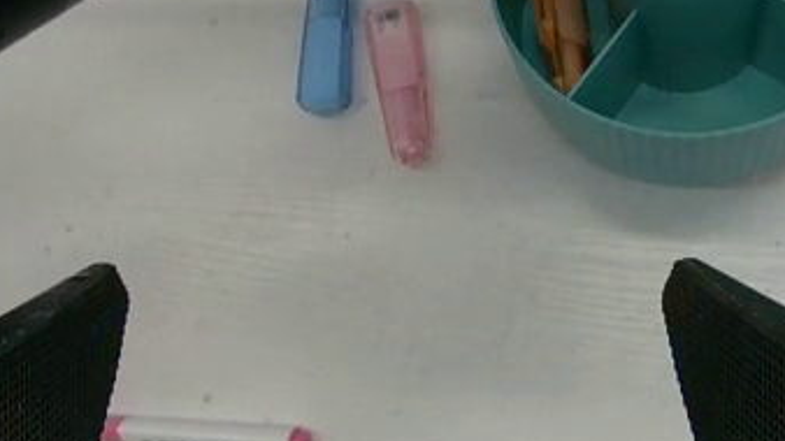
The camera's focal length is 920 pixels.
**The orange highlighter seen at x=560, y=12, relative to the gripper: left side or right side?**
Pretty sure it's right.

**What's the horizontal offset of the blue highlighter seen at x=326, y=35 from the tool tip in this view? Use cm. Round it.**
Maybe 4cm left.

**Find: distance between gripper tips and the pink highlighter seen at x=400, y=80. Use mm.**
Approximately 298mm.

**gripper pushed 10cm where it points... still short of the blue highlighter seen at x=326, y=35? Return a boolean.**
True

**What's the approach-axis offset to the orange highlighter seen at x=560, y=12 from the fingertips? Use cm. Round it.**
Estimated 22cm.

